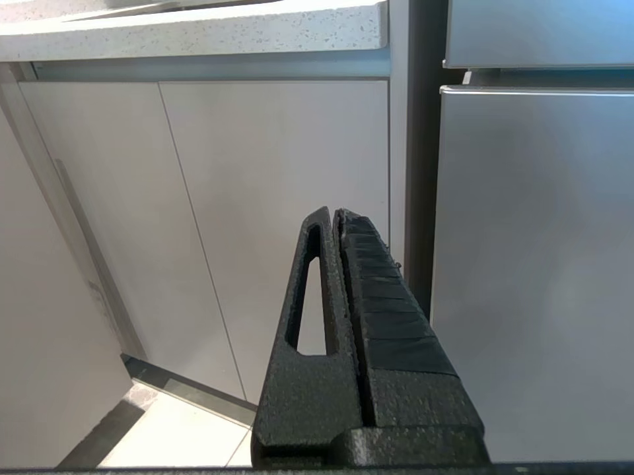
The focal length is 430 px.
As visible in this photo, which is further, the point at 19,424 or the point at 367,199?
the point at 19,424

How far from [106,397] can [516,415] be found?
79.4 centimetres

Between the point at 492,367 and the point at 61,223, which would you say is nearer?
the point at 492,367

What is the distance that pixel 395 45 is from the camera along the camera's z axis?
1.351 feet

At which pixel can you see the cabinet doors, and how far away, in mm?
(208,212), 630 mm

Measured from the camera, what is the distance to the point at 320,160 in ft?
1.67

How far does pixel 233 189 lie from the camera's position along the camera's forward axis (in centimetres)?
58.5

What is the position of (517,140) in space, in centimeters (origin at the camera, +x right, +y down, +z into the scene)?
(15.3, -7.5, 32.8)

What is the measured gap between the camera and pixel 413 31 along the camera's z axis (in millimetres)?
405

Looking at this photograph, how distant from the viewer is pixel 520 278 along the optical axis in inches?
14.99

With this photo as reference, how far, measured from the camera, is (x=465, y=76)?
1.125ft

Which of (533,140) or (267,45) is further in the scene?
(267,45)

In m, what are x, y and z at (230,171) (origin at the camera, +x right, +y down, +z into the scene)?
(-0.121, -0.090, 0.570)

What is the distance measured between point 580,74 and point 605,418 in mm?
324

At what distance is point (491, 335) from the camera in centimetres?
42.6

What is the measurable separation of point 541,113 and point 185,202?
49.5 centimetres

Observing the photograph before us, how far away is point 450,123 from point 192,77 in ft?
1.09

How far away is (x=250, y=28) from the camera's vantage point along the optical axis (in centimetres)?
43.7
